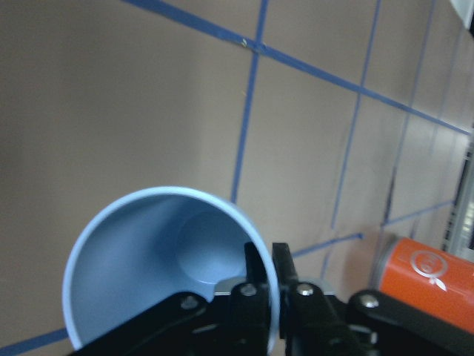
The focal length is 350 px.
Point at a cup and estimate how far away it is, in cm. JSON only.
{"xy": [164, 241], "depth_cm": 19.2}
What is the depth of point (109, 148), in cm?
24.7
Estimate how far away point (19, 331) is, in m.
0.232
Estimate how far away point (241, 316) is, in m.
0.094
